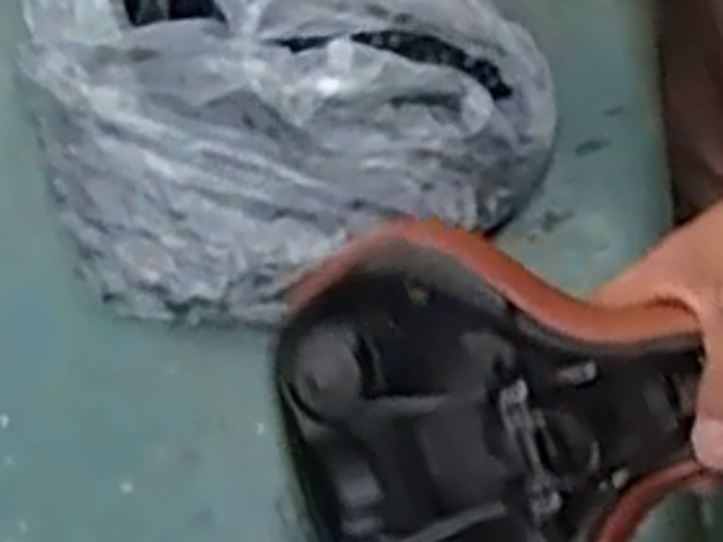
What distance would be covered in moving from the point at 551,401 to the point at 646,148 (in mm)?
348

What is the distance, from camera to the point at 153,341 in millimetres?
851

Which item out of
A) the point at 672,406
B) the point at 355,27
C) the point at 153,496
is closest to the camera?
the point at 672,406

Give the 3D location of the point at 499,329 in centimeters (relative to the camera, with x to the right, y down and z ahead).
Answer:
(5.5, 2.3, 62.2)

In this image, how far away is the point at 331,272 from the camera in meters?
0.652

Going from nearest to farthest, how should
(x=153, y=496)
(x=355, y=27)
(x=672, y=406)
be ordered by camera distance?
(x=672, y=406)
(x=153, y=496)
(x=355, y=27)

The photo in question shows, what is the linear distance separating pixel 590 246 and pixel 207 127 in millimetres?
222

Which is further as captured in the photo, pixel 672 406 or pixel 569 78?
pixel 569 78

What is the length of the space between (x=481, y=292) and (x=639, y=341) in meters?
0.066

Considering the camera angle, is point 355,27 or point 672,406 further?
point 355,27

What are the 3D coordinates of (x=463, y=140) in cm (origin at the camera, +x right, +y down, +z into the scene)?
(5.5, -7.1, 84.0)

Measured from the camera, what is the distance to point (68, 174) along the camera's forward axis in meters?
0.872

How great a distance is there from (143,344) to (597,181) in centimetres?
27.1

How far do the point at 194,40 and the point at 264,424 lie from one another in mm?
213

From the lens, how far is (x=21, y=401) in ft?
2.752

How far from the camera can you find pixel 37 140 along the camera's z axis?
90.0 centimetres

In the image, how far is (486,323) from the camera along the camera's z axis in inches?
24.76

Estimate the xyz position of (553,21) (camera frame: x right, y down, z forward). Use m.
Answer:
(0.114, -0.148, 0.918)

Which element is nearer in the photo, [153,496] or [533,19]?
[153,496]

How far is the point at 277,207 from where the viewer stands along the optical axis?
839mm

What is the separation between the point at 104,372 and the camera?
2.771 feet

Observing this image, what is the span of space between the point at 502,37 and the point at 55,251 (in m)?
0.280

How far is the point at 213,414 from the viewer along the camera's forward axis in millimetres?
835
